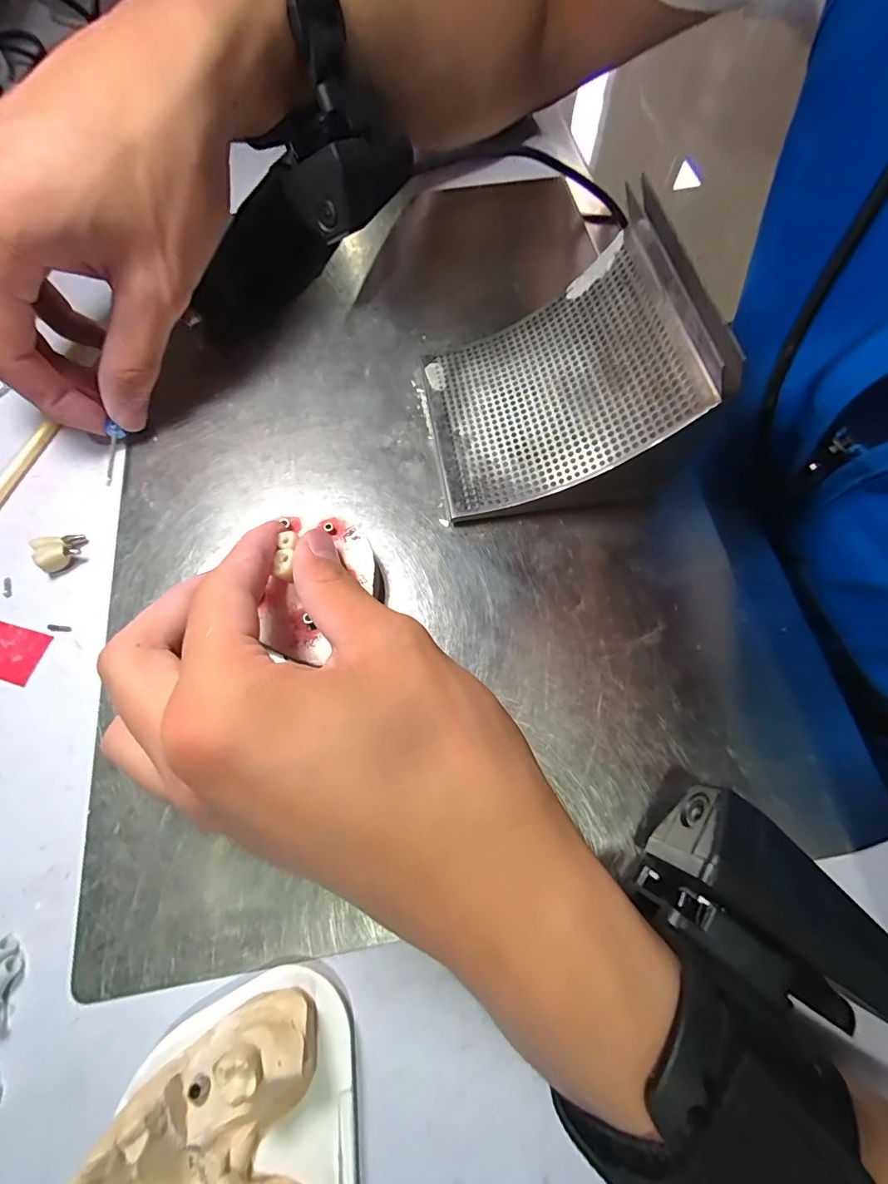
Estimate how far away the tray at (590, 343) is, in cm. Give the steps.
Opposite edges: (445, 501), (704, 288)
Physical size: about 14.5 cm
Size in the image = sqrt((704 - 445)^2 + (501 - 288)^2) = 335 px
Focal length: about 470 px
Distance from the camera = focal length * physical size / size in the image = 470 * 14.5 / 335 = 20.3 cm
